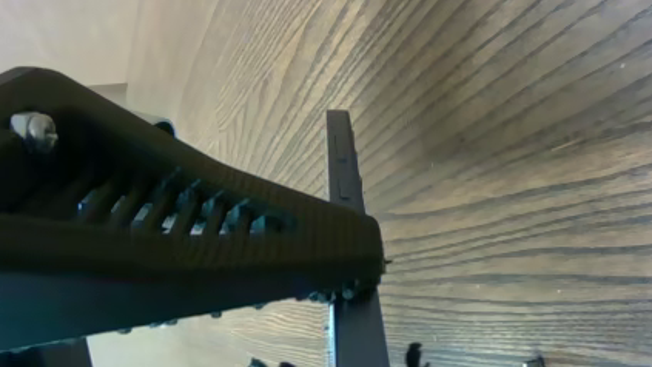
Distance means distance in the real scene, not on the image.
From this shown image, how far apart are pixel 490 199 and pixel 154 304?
0.506 feet

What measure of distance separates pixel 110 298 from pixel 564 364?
0.550 ft

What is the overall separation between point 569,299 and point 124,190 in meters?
0.15

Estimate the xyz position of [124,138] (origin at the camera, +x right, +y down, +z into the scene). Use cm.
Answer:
(-3.8, -0.9, 9.8)

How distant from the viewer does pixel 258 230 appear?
0.288 ft

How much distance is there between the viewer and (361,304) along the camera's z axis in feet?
0.26

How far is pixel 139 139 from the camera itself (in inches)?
3.85

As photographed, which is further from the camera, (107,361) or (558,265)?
(107,361)

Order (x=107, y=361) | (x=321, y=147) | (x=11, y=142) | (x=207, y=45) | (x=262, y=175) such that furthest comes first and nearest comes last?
1. (x=107, y=361)
2. (x=207, y=45)
3. (x=262, y=175)
4. (x=321, y=147)
5. (x=11, y=142)

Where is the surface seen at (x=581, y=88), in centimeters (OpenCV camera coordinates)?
(8.0, -2.9, 15.2)

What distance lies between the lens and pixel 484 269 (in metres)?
0.20

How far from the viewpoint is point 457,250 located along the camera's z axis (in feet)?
0.71

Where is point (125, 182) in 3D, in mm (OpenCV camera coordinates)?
(-38, 0, 97)

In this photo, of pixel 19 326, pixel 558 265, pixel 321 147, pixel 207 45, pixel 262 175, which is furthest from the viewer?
pixel 207 45

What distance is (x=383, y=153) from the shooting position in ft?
0.83

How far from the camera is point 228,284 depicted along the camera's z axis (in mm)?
72

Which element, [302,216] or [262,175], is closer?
[302,216]

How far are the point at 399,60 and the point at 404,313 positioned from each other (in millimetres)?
130

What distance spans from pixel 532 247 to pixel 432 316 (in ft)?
0.26

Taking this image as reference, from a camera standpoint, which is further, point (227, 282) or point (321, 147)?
point (321, 147)

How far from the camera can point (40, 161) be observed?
89mm

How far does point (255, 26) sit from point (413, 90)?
0.596ft

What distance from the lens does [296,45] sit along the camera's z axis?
1.028 feet
